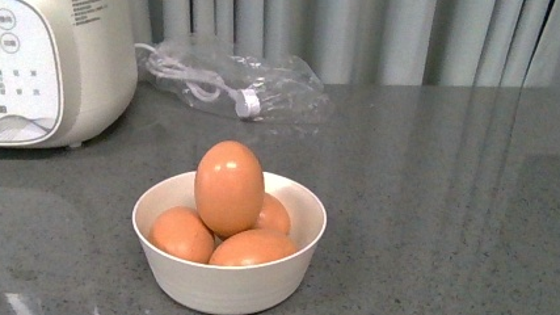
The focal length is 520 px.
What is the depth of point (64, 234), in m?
0.389
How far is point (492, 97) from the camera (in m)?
0.666
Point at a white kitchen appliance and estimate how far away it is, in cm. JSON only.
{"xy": [9, 12], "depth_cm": 42.0}
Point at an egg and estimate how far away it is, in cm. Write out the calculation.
Location: (228, 175)
Edges: (229, 141), (229, 236)
Size in the image = 236 - 141 = 95 px
Actual size: about 5.8 cm
Depth = focal length * actual size / size in the image = 520 * 5.8 / 95 = 31.7 cm
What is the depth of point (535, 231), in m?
0.392
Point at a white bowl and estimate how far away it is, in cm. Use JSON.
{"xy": [217, 290], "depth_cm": 28.9}
